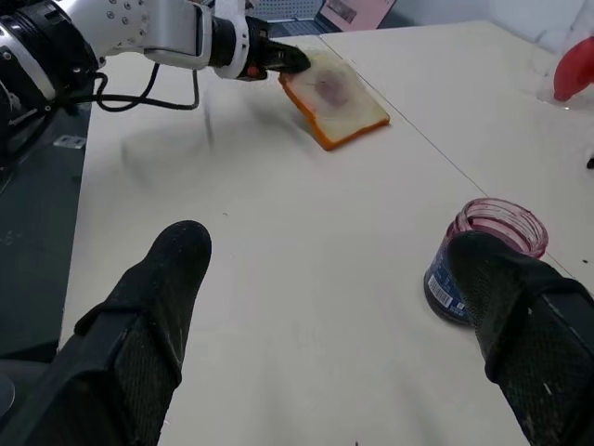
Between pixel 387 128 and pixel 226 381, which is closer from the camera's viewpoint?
pixel 226 381

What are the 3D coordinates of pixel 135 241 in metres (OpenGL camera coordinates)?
(-0.138, -0.016, -0.317)

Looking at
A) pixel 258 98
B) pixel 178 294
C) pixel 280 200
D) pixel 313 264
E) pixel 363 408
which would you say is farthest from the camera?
pixel 258 98

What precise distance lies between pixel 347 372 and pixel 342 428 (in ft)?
0.113

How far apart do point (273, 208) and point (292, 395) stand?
175mm

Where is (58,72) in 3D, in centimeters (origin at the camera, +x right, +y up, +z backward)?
(-18.6, 11.9, -28.4)

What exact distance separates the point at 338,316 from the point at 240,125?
0.284 metres

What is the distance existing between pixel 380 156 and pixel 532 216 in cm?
20.8

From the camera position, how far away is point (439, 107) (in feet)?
1.680

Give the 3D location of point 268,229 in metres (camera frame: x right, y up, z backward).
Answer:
(-0.022, -0.006, -0.331)

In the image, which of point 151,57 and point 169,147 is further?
point 169,147

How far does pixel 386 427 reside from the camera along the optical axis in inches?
8.47

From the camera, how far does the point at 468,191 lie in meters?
0.381

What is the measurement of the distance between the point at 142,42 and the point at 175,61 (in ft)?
0.114

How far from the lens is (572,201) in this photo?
37.6 centimetres

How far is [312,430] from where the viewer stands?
0.213 meters

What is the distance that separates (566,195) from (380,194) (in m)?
0.201

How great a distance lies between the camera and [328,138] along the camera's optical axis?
16.70 inches

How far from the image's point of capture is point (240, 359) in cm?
24.0

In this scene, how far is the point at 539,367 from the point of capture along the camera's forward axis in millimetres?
67

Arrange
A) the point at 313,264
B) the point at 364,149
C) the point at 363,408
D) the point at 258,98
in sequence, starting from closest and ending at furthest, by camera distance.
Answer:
the point at 363,408 < the point at 313,264 < the point at 364,149 < the point at 258,98

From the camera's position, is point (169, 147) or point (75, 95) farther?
point (169, 147)

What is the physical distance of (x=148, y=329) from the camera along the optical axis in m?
0.066
